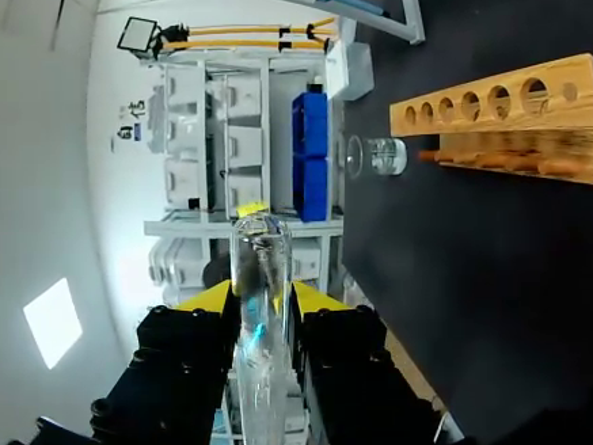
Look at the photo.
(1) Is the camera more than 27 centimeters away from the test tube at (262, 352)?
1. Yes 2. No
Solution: 2
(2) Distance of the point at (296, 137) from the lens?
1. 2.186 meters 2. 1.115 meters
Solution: 1
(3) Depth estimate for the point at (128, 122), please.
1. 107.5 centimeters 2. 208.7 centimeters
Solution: 2
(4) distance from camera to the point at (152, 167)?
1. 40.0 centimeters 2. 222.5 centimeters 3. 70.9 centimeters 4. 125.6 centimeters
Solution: 2
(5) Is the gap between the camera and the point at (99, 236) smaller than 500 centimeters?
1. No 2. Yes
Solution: 2
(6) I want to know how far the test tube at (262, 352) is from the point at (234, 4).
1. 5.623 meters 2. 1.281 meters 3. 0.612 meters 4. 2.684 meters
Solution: 4
